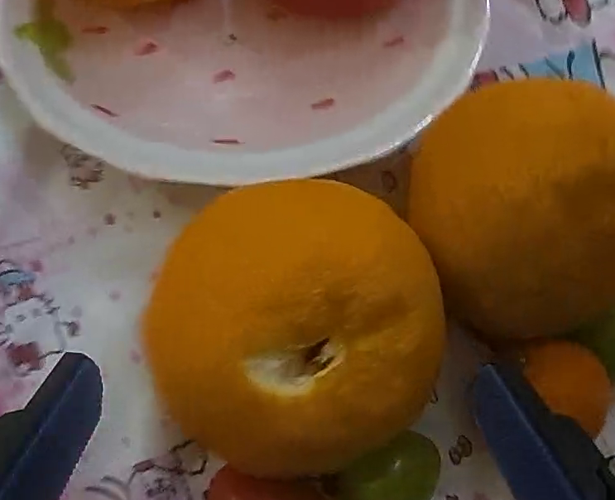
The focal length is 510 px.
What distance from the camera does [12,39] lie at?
155 millimetres

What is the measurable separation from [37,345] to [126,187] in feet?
0.21

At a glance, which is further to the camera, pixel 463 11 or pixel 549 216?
pixel 463 11

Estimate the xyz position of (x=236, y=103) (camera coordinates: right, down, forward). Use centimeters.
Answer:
(-2.6, -5.4, 18.2)

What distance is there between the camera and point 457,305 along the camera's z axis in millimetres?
143

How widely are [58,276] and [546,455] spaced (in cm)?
15.3

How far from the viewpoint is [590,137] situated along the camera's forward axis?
10.4 centimetres

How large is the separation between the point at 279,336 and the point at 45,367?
3.73 inches

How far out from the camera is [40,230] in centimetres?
16.0

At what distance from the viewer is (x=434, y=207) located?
0.14 meters

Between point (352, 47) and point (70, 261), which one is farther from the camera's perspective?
point (352, 47)

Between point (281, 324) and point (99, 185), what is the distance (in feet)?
0.32

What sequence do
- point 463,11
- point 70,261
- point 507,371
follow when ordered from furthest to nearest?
point 463,11 > point 70,261 > point 507,371

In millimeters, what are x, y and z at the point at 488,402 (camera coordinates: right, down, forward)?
(41, 34, 106)

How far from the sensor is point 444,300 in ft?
0.48

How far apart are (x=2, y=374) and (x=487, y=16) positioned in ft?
0.72

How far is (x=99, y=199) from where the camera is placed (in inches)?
6.55

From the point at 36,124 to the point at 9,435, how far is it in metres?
0.13

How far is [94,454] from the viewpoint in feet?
0.48

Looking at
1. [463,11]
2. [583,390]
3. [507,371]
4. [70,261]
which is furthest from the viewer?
[463,11]

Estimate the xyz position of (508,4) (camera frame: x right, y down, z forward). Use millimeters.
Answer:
(96, -114, 207)

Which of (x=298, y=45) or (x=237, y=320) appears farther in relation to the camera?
(x=298, y=45)

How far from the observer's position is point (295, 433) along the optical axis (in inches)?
4.20
